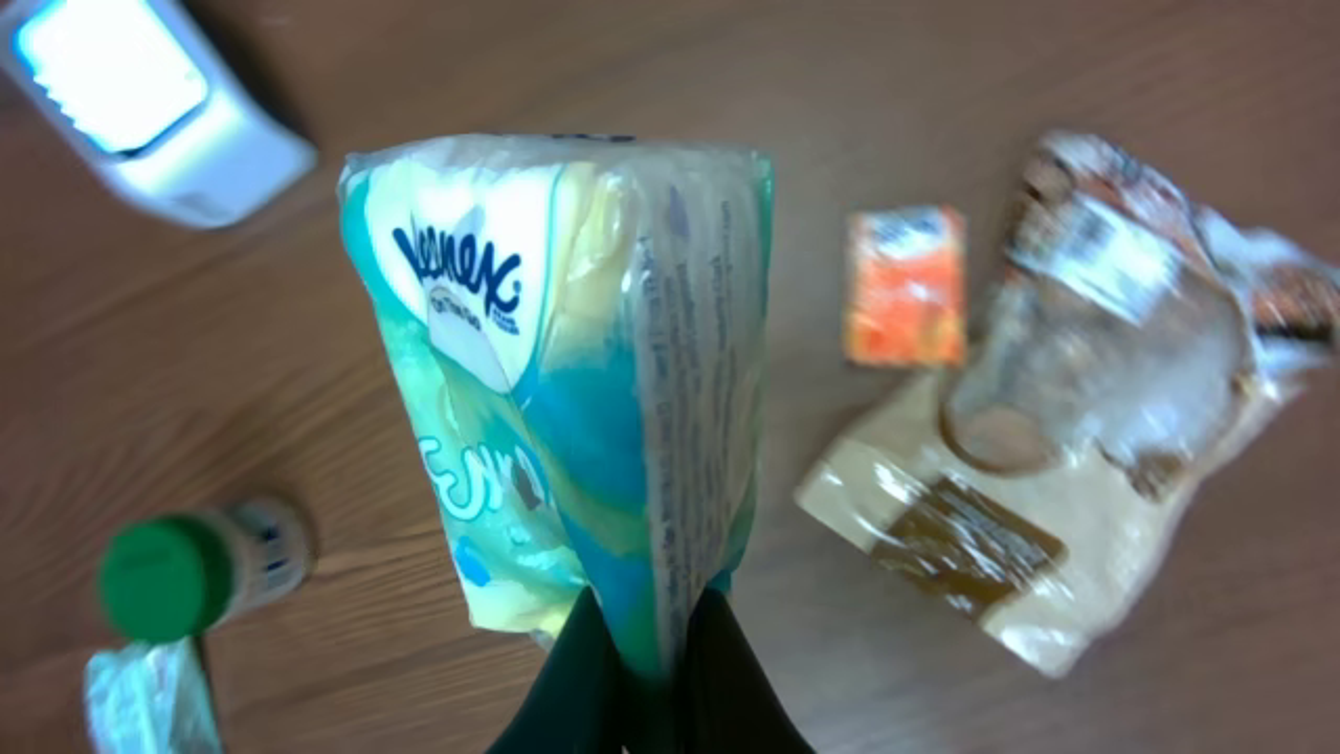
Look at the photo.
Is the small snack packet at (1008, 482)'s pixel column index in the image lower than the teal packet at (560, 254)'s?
No
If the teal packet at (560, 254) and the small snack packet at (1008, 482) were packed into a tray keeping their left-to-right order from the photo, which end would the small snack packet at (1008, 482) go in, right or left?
Right
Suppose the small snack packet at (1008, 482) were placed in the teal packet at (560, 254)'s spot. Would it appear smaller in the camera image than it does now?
No
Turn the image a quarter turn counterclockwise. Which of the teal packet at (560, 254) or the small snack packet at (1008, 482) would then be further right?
The small snack packet
